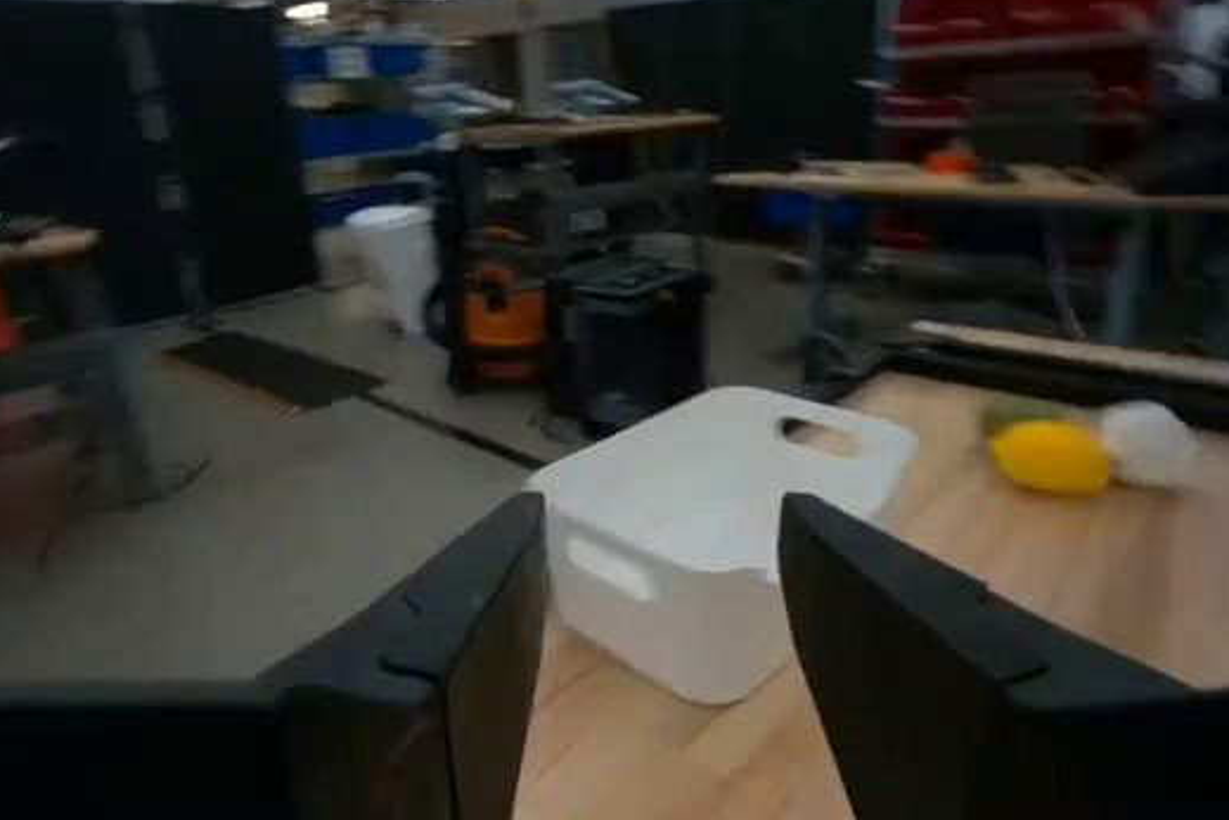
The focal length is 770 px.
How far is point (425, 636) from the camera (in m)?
0.065
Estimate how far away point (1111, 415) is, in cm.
51.8
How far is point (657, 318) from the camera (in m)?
2.482
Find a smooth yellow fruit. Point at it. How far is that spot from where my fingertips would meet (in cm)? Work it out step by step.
Where the fingertips would meet: pixel (673, 534), depth ≈ 11.0 cm
Smooth yellow fruit: pixel (1052, 453), depth ≈ 50.5 cm
Ahead = object depth - fingertip depth = 50.5 - 11.0 = 39.5 cm
Right of the fingertips ≈ 28.9 cm
Down from the fingertips ≈ 1.6 cm
Distance = sqrt(ahead^2 + right^2 + down^2) = sqrt(39.5^2 + 28.9^2 + 1.6^2) = 49.0 cm
